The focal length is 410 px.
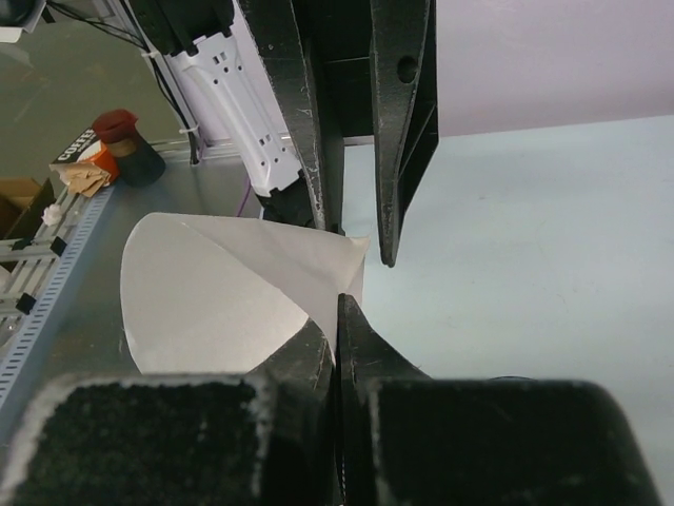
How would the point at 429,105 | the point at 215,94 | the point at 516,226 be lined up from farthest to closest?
the point at 516,226 > the point at 215,94 > the point at 429,105

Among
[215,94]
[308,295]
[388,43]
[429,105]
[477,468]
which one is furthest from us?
[215,94]

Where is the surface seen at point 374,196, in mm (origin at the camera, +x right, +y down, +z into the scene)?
(58, -104, 734)

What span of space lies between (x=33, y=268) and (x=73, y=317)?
17.5 cm

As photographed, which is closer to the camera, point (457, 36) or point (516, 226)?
point (516, 226)

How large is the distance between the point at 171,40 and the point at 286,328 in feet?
1.323

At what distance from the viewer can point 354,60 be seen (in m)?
0.184

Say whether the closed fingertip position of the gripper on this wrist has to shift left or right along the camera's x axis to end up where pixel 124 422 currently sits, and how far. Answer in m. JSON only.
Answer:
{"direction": "left", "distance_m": 0.016}

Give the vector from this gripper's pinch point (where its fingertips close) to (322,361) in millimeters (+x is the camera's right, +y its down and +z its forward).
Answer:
(-3, 5, -63)

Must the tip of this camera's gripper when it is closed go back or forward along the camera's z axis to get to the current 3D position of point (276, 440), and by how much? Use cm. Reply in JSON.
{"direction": "back", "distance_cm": 11.3}

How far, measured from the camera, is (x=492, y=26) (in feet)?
2.292

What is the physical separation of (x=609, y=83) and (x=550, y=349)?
0.564 m

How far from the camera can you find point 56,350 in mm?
629

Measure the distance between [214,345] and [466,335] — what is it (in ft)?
1.486

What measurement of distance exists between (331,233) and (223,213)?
63.4 cm

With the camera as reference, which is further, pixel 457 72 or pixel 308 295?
pixel 457 72

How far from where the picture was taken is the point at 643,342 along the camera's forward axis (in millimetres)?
509

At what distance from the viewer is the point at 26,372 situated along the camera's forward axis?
0.613 meters

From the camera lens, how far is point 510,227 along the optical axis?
647 mm

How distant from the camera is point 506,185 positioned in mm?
705

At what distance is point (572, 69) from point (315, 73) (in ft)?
2.549

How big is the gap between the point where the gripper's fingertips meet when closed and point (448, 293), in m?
0.471

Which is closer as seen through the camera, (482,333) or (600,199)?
(482,333)

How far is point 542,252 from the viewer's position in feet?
2.004

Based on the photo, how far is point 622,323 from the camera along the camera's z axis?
1.732 feet

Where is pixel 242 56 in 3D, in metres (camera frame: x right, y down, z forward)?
(-0.182, -0.367, 0.754)

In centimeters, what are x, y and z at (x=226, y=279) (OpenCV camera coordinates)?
(-4.2, 0.9, 15.1)
